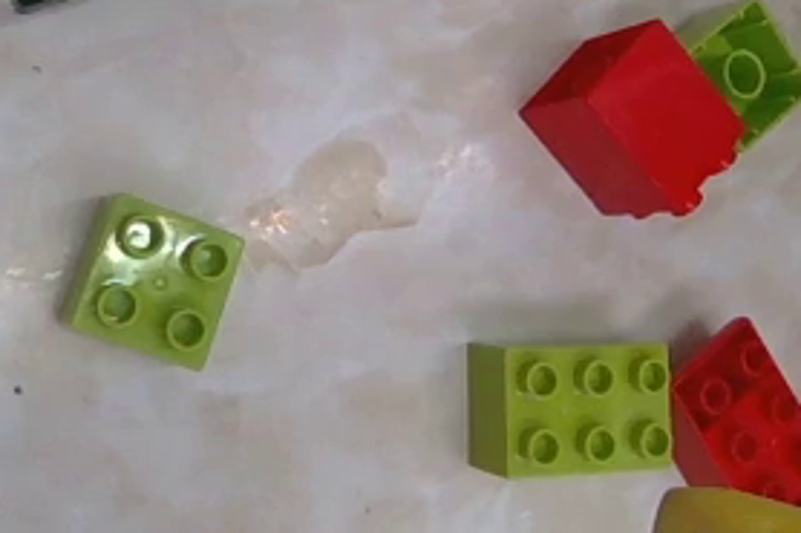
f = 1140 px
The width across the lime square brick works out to 3.3 cm.
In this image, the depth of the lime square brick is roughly 25.1 cm.
